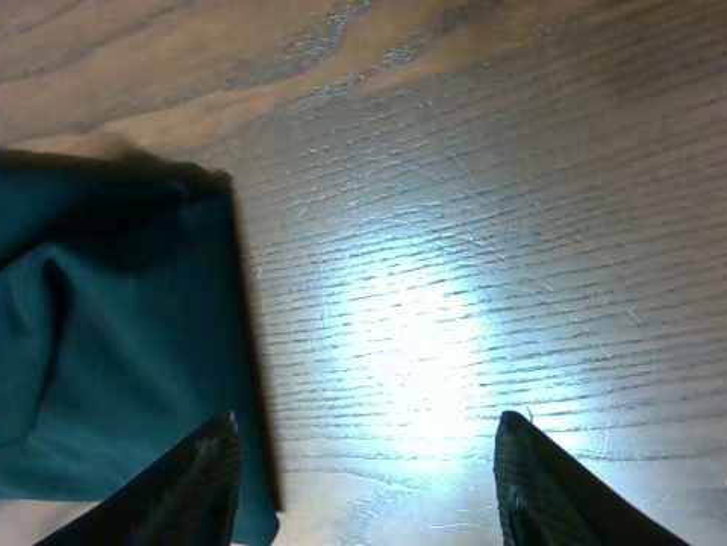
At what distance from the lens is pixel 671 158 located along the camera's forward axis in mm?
153

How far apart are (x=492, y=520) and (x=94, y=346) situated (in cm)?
20.2

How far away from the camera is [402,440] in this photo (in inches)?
8.92

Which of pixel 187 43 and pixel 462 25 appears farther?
pixel 187 43

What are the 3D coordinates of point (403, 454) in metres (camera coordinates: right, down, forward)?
(0.019, 0.085, 0.230)

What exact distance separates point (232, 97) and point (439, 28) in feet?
0.262

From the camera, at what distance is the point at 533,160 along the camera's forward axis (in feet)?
0.538

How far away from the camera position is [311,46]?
169mm

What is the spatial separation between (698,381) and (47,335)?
0.275m

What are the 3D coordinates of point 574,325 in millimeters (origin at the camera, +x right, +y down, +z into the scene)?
(79, 20, 183)

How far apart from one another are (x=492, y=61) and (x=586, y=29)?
28 mm

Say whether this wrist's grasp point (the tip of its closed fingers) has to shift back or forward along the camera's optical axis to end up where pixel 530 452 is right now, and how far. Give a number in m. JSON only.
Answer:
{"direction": "back", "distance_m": 0.017}

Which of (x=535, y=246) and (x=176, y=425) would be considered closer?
(x=535, y=246)

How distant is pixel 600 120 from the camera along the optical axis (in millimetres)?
154

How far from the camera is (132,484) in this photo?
0.214 feet

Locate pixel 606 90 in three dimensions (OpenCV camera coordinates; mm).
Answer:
(75, -56, 150)

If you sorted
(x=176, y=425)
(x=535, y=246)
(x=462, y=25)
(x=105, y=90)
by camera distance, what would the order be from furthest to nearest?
1. (x=176, y=425)
2. (x=105, y=90)
3. (x=535, y=246)
4. (x=462, y=25)

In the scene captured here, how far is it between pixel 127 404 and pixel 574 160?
0.708ft

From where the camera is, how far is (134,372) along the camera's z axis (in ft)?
0.731

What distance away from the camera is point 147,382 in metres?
0.223

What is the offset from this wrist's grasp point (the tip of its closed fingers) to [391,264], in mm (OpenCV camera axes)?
(11, -38, 98)

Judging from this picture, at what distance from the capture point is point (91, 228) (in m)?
0.215

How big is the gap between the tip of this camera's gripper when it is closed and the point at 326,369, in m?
0.129

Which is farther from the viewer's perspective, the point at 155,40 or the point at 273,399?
the point at 273,399

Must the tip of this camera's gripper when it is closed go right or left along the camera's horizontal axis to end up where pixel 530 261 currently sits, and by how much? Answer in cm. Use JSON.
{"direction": "right", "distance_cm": 6.0}

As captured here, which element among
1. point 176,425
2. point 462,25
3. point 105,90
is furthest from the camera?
point 176,425

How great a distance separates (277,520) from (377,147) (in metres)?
0.208
